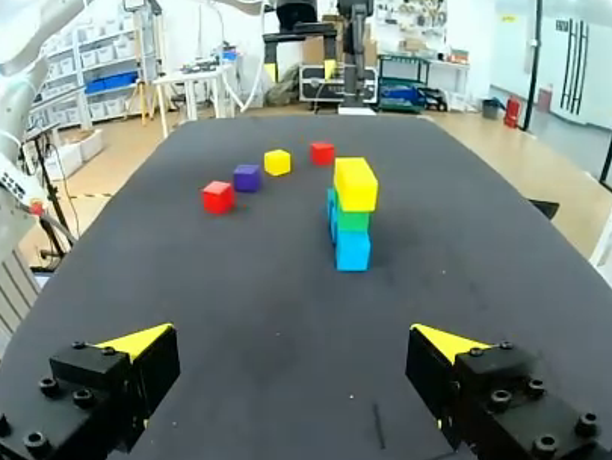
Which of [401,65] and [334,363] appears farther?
[401,65]

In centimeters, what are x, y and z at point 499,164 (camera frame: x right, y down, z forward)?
(183.2, -60.6, 258.4)

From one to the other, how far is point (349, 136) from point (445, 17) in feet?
15.240

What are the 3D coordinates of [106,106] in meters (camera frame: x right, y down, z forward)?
(-3.012, -1.831, 3.877)

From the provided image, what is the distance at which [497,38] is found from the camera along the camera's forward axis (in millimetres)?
3727

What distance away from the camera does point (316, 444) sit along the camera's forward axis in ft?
0.568

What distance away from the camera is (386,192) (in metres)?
0.450

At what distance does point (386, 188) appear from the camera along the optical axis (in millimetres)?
463

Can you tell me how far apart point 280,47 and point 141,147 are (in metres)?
2.276

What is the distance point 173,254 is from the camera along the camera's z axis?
332mm

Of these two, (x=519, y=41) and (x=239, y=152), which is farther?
(x=519, y=41)

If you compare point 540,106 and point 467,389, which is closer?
point 467,389

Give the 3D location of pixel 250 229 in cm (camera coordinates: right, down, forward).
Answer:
(-6.6, -0.1, 37.5)

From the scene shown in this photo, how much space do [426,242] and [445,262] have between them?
0.037 meters

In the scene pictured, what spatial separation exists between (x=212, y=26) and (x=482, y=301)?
4553mm

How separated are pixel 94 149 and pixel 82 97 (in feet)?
3.542

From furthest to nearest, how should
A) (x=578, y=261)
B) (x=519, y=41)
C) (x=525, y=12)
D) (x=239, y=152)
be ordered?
(x=519, y=41), (x=525, y=12), (x=239, y=152), (x=578, y=261)

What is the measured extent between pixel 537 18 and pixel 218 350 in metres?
5.105

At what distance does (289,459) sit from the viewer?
0.537 ft

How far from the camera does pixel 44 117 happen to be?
2.907m

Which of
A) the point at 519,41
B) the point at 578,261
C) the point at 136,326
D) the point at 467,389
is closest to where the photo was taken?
the point at 467,389

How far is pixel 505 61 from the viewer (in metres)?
3.735

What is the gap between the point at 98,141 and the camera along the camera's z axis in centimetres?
286.1
